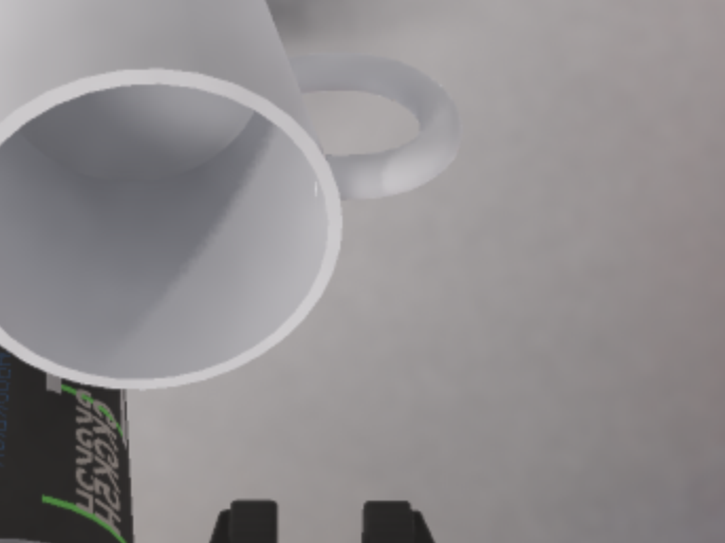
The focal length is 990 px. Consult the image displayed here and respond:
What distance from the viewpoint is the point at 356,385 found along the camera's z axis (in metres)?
0.361

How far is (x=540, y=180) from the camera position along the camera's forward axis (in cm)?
32.3

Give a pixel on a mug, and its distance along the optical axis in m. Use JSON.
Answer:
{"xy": [157, 176], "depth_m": 0.284}

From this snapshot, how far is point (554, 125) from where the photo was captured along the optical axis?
12.24 inches

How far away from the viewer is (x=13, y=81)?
0.184m

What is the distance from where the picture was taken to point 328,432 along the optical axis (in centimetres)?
37.3

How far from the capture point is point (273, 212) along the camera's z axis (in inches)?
9.63

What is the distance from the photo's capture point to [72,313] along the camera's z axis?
228 millimetres

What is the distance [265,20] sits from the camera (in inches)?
9.15
